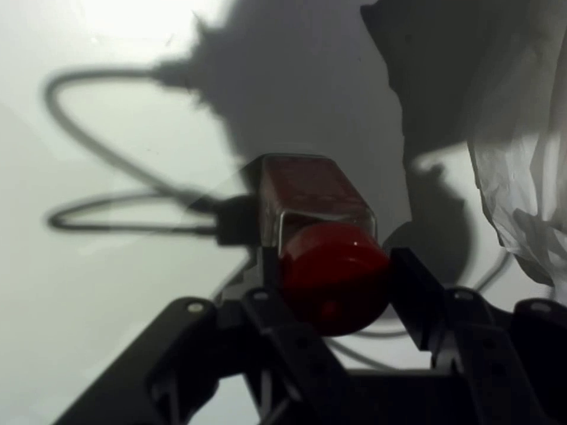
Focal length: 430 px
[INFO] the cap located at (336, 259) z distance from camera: 6.2 inches.
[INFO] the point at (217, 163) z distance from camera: 9.8 inches.
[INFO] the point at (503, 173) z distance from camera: 10.0 inches.
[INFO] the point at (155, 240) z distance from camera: 10.4 inches.
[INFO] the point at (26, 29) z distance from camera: 8.2 inches.
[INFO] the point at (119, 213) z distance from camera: 10.0 inches.
